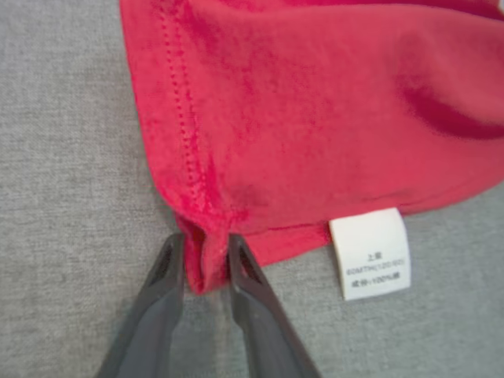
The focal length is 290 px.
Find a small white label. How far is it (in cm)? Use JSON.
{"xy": [372, 254], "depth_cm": 10.3}
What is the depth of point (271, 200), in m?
0.099
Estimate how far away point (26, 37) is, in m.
0.109
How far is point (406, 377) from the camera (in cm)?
10.3
